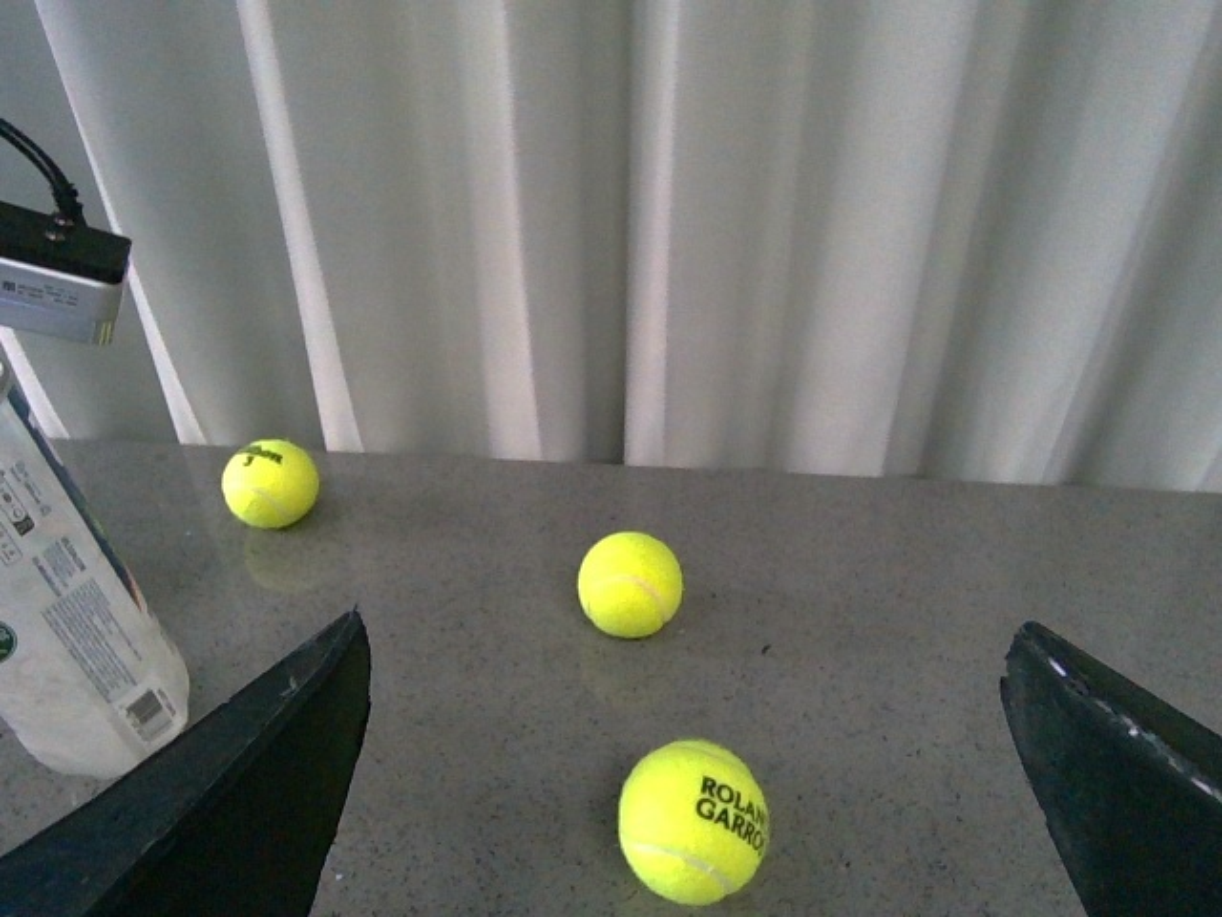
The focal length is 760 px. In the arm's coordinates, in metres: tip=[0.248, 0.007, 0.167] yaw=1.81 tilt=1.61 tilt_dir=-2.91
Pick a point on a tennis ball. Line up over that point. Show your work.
Tennis ball: pixel (694, 812)
Spot straight below the gripper: below the picture
Offset right in the picture ≈ 0.021 m
Offset up in the picture ≈ 0.137 m
Picture right, in the arm's axes = (cos(yaw), sin(yaw)) = (cos(1.81), sin(1.81)) = (-0.237, 0.972)
Picture up, in the arm's axes = (-sin(yaw), cos(yaw)) = (-0.972, -0.237)
Move = offset right · picture right + offset up · picture up = 0.021 · (-0.237, 0.972) + 0.137 · (-0.972, -0.237) = (-0.138, -0.012) m
Goal = tip + move = (0.248, 0.007) + (-0.138, -0.012) = (0.110, -0.005) m
Length of the move = √((-0.138)² + (-0.012)²) = 0.139 m
Lined up before the move (within 0.02 m)? 0.139 ≥ 0.02, so no
